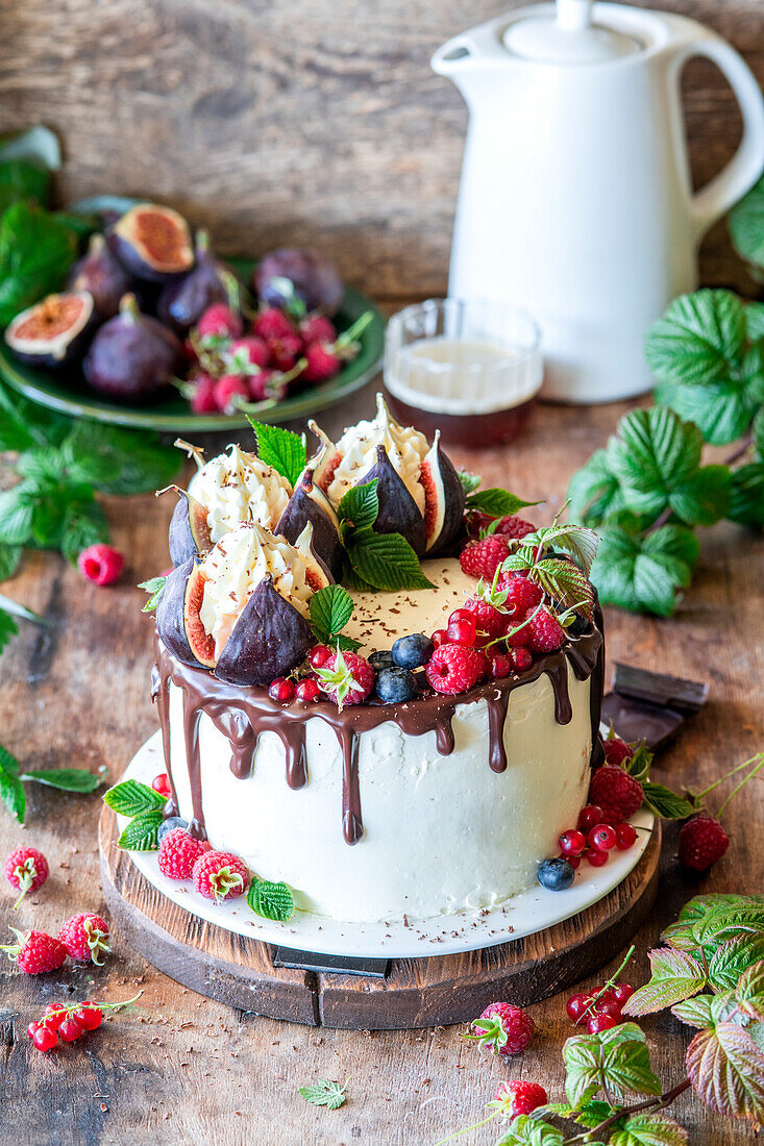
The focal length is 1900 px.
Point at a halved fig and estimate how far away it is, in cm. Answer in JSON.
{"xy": [441, 497], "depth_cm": 73.3}
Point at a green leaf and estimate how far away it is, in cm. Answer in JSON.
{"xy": [696, 339], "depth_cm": 96.0}
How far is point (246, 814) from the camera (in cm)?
69.5
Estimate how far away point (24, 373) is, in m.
1.036
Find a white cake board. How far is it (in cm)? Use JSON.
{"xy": [388, 935], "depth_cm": 69.5}
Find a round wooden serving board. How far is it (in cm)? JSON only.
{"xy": [369, 996], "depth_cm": 68.8}
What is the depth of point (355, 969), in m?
0.688
